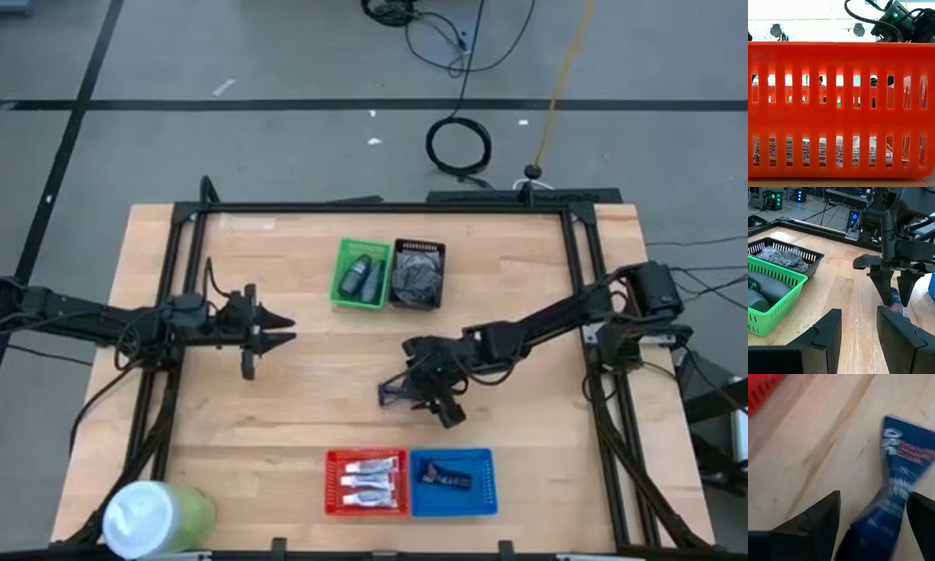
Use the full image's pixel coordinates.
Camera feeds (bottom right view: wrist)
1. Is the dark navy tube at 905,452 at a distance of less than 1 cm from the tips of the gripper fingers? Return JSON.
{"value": false}
